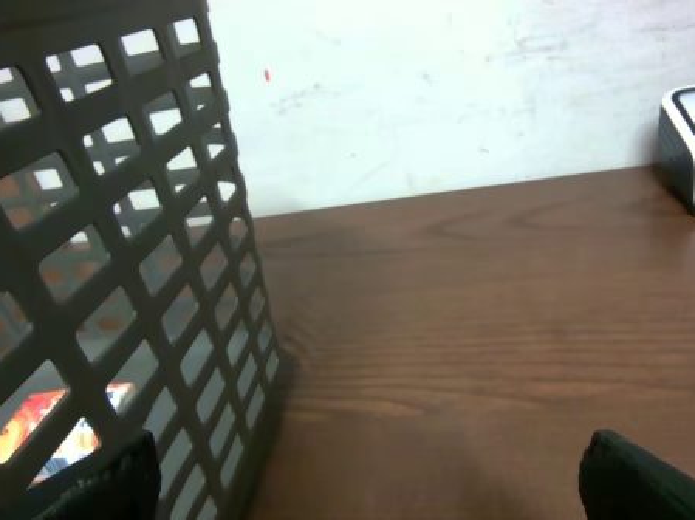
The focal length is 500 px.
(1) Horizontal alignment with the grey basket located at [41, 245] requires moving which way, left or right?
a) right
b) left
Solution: b
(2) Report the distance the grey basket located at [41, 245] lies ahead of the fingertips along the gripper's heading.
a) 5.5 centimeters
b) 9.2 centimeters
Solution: a
